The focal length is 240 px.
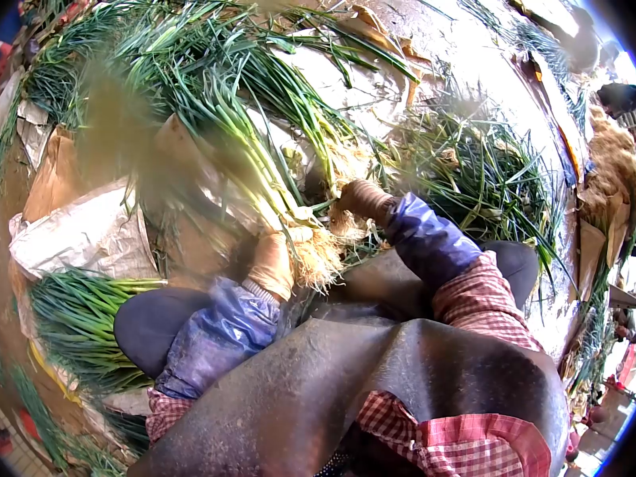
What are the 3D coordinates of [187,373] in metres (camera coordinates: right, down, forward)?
(-0.159, 0.168, 0.237)

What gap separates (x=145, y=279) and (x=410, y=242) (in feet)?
2.362

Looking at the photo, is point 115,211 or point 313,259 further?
point 115,211

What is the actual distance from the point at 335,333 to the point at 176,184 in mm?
651

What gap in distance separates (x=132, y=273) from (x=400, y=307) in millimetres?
773

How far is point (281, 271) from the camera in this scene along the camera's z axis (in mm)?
338

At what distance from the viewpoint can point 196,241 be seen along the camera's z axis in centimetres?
66.0

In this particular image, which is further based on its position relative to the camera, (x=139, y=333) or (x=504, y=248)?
(x=504, y=248)

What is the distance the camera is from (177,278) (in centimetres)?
65.1

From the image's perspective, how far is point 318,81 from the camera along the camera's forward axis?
2.092 ft

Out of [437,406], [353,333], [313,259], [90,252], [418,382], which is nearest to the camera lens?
[437,406]

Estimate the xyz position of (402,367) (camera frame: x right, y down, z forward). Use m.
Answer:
(0.071, 0.107, 0.174)

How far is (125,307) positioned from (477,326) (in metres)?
0.503

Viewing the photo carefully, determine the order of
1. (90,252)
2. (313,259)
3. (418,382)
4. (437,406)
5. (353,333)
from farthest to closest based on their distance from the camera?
(90,252), (313,259), (353,333), (418,382), (437,406)

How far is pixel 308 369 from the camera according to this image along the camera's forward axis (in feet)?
0.688

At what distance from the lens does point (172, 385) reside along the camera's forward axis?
227 mm

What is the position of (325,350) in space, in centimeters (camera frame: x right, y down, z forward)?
(0.9, 11.7, 23.6)

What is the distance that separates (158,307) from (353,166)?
520 mm

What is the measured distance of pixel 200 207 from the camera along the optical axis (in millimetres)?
651

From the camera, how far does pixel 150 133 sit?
0.587m

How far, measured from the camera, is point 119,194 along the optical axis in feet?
1.805

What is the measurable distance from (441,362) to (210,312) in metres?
0.293

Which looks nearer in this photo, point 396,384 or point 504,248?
point 396,384
